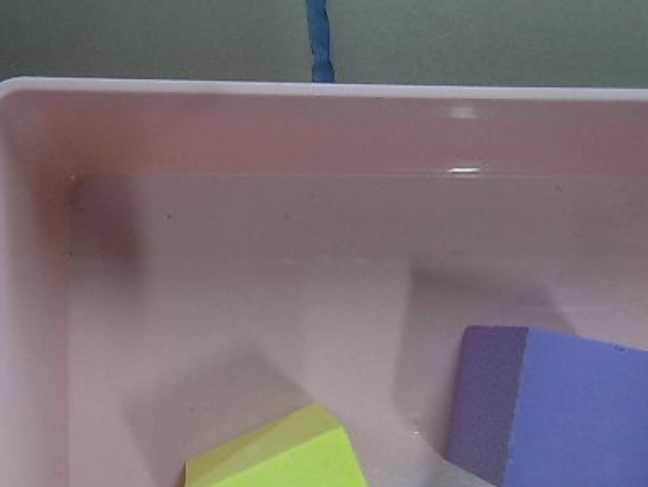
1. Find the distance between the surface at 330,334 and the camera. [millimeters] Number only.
337
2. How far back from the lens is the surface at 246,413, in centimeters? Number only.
32.7
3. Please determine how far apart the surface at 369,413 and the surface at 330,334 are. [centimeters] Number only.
3.9
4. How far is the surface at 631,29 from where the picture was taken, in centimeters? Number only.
38.0
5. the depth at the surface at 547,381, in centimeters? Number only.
29.0
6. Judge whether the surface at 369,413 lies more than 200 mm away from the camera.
yes
